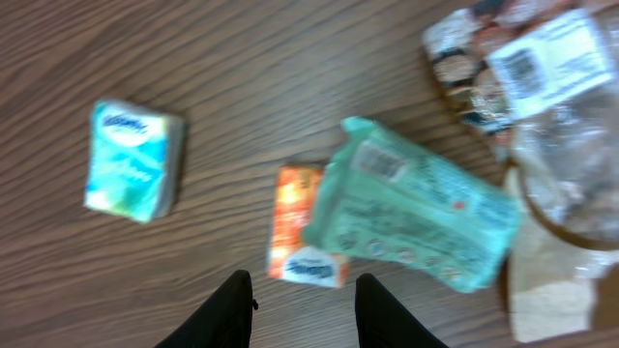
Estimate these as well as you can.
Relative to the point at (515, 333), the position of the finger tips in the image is higher.
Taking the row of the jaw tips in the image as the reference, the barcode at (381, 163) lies above it.
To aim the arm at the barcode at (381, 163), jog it 1.6in to the right and 0.1in up.
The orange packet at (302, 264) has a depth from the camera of 7.9in.
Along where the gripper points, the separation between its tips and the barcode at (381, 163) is 3.5in.
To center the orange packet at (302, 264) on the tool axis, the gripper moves 0.1in to the left and 2.6in down.
